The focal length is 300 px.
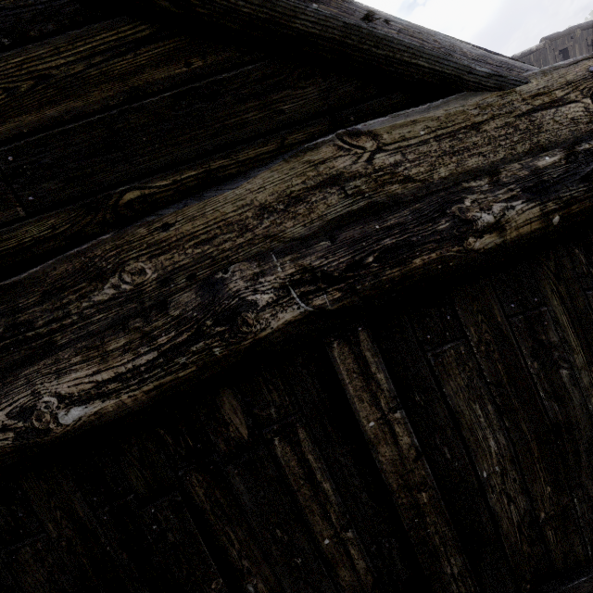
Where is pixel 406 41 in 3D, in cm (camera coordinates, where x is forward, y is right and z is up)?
(135, 50, 116)

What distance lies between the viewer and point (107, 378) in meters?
1.28

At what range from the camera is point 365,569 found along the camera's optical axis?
164cm

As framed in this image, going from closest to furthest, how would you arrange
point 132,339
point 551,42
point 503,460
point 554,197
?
point 132,339 < point 554,197 < point 503,460 < point 551,42

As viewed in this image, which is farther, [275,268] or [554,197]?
[554,197]

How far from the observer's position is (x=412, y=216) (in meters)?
1.40

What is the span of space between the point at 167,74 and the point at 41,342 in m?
1.33

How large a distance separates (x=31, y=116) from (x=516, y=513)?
3.16 metres

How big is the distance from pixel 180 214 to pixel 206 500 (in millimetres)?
1432

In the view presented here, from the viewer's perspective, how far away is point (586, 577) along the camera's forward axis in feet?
5.90

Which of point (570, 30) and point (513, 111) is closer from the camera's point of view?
point (513, 111)

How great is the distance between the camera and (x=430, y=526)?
61.0 inches

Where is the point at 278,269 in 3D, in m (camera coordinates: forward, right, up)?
(1.34, -0.08, 0.12)

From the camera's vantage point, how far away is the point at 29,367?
1.36 metres

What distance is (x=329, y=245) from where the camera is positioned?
4.49 feet

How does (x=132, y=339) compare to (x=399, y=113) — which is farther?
(x=399, y=113)

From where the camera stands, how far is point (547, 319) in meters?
1.60

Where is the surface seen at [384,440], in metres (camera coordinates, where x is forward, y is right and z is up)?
(1.48, 0.44, -0.72)

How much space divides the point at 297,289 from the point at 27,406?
4.20ft

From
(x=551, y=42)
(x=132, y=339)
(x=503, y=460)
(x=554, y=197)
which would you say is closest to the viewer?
(x=132, y=339)

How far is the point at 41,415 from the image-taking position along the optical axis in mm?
1291

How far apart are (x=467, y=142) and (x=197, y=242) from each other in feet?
4.60

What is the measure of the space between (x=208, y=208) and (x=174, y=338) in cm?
60
